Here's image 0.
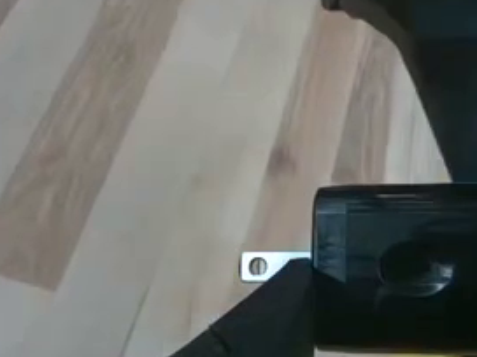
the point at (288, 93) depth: 405 mm
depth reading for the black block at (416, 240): 98 mm
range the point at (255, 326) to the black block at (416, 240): 37 mm
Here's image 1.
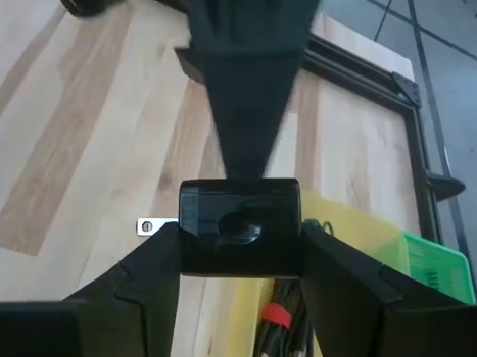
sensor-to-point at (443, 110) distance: 2666 mm
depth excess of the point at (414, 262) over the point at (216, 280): 117 mm
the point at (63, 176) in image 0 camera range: 353 mm
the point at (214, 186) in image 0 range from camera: 368 mm
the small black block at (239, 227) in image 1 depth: 102 mm
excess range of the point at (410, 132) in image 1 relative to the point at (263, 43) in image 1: 532 mm
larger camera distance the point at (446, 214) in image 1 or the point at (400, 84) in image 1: the point at (446, 214) in image 1
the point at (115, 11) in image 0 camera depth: 403 mm
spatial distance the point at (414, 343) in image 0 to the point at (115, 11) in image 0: 355 mm
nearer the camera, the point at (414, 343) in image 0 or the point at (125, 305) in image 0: the point at (414, 343) in image 0
